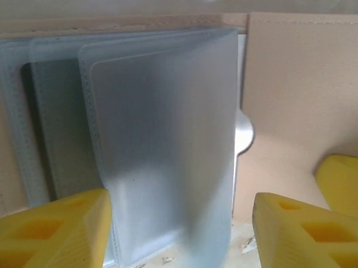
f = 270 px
Q1. is it lined up with the tan card holder at (309, 96) within 25 mm or not
A) No
B) Yes
A1. A

Q2. With 70 mm more along my pointing direction, would I still be short of the tan card holder at (309, 96)?
A) Yes
B) No
A2. B

